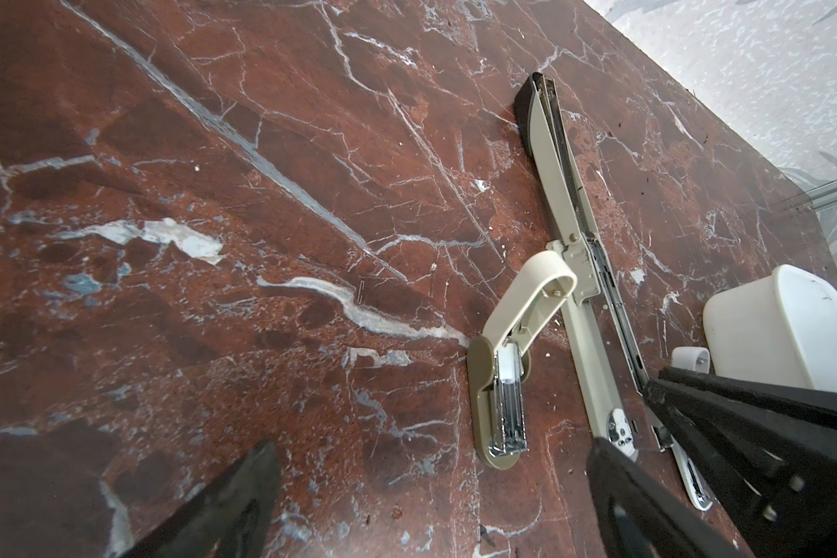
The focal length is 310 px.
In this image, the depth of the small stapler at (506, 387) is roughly 6.7 inches.
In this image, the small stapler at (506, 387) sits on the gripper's right.
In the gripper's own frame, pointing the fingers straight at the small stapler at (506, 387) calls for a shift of 1.7 inches right and 1.5 inches down.
